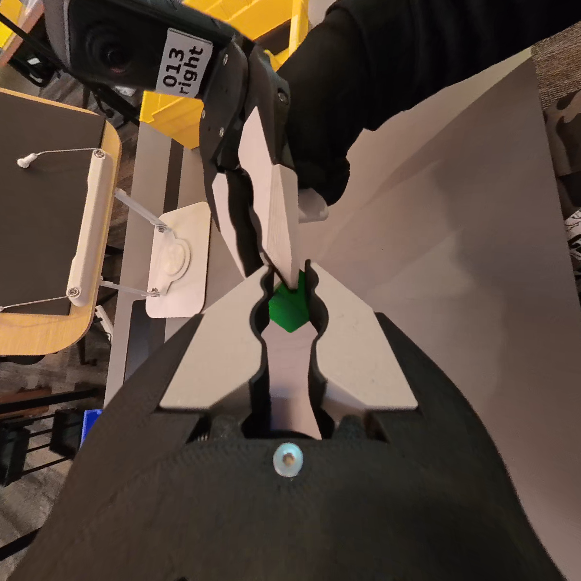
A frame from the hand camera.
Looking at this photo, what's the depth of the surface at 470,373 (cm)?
25.0 cm.
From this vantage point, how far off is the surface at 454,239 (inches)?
Roughly 10.8 in from the viewpoint.
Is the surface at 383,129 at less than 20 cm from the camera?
no
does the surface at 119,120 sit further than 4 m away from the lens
no
